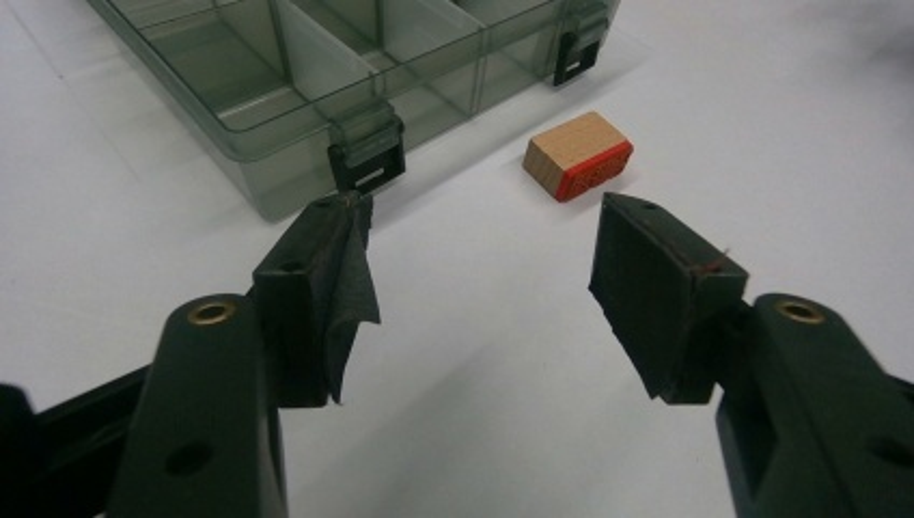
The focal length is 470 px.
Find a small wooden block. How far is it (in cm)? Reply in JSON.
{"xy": [578, 154], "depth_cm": 17.6}
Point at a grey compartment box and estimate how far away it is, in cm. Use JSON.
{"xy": [317, 102], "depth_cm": 13.7}
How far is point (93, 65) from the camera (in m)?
0.200
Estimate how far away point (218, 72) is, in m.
0.185
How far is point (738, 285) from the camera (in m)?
0.076
